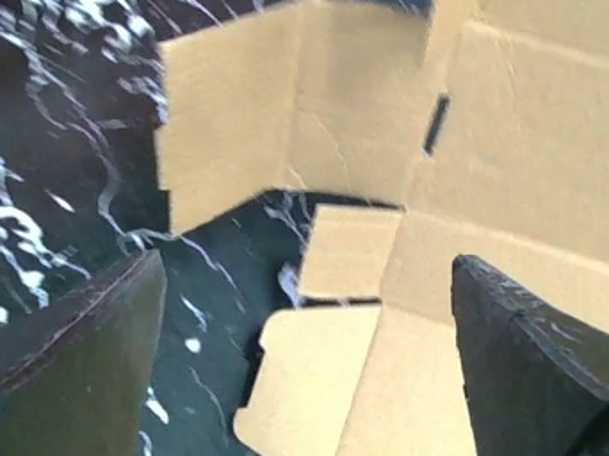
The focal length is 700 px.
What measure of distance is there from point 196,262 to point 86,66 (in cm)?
12.2

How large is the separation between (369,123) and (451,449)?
0.16 m

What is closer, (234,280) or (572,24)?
(572,24)

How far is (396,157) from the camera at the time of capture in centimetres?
26.6

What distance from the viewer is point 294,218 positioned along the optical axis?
0.36m

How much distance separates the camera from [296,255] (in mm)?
350

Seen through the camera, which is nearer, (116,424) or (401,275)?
(116,424)

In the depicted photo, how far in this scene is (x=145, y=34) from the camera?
0.37 metres

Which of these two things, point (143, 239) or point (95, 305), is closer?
point (95, 305)

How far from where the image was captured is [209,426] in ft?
1.06

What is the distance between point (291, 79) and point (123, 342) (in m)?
0.14

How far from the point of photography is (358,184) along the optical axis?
0.28 m

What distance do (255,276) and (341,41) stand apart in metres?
0.15

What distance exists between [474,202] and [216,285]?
135 mm

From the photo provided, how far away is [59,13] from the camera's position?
372mm

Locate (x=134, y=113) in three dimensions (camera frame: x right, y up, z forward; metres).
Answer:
(-0.089, 0.060, 0.361)

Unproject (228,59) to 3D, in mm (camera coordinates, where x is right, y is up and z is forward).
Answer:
(-24, 54, 220)

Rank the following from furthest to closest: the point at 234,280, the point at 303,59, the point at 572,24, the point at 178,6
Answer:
the point at 178,6
the point at 234,280
the point at 303,59
the point at 572,24

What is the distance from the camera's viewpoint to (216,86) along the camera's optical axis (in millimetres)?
225

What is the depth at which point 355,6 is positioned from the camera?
0.22 m

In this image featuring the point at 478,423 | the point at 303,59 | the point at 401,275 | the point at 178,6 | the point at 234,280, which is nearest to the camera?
the point at 478,423

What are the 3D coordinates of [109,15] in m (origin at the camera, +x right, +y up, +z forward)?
(-0.107, 0.117, 0.375)

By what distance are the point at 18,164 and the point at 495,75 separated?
0.783 ft
